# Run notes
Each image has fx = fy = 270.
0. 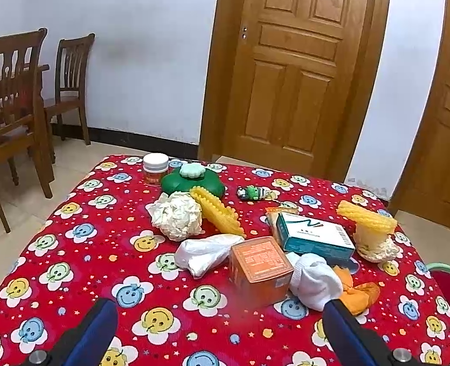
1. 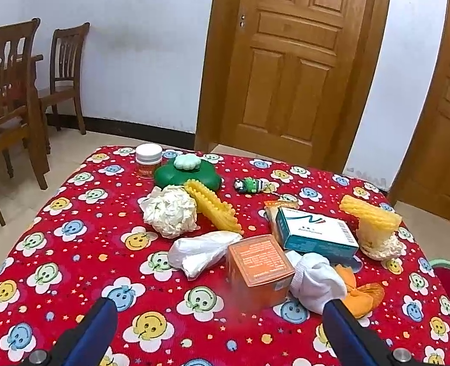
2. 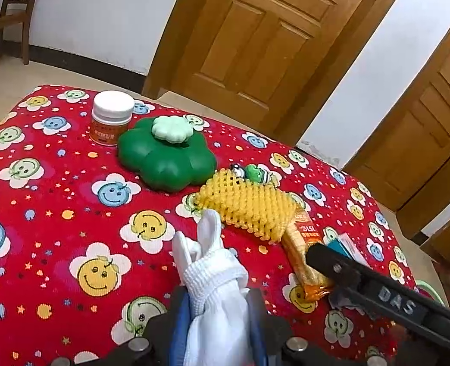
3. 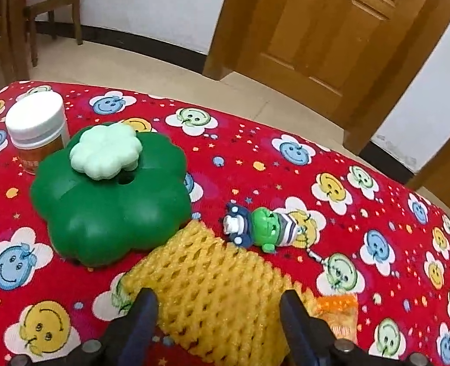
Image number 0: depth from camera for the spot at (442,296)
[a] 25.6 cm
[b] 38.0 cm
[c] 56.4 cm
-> a
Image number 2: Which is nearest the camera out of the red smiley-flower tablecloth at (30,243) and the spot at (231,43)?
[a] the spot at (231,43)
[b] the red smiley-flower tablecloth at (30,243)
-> b
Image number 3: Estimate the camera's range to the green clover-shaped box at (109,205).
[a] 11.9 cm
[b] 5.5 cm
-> a
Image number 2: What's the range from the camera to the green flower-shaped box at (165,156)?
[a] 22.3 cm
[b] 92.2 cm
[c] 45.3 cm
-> a
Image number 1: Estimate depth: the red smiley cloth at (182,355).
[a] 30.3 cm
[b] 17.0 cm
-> b
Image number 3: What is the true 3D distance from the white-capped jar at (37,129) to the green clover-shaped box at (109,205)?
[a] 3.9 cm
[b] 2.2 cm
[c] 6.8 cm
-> c
